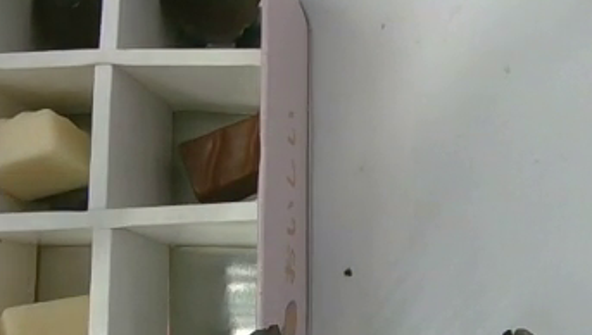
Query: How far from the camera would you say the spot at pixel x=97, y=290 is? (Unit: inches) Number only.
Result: 8.1
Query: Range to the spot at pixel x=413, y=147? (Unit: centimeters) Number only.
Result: 24.8
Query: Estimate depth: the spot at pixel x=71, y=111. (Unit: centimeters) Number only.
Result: 24.2
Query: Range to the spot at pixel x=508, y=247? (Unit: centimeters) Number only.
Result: 23.3
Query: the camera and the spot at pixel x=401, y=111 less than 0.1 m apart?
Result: No.
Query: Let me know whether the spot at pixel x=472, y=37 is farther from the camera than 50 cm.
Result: No.
